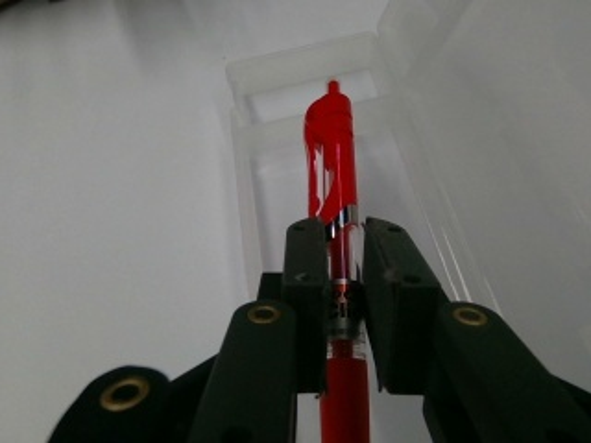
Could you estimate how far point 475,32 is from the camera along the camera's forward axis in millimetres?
203

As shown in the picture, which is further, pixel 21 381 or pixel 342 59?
pixel 342 59

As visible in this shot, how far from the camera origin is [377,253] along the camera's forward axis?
8.3cm

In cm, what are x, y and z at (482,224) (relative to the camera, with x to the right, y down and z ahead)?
(7.2, 0.1, 15.2)

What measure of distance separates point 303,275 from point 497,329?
34 mm

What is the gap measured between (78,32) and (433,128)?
229 millimetres

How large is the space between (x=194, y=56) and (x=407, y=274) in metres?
0.200

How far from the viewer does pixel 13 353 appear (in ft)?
0.514

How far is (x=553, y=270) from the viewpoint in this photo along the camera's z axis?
140 mm

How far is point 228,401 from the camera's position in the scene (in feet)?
0.167

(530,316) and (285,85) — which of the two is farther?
(285,85)

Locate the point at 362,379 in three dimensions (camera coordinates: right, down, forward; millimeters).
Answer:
(14, 34, 85)

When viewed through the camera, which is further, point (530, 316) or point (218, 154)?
point (218, 154)

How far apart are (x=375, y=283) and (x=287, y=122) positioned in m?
0.127

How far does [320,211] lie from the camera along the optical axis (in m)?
0.104

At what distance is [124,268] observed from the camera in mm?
168

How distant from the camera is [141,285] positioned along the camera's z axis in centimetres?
16.3
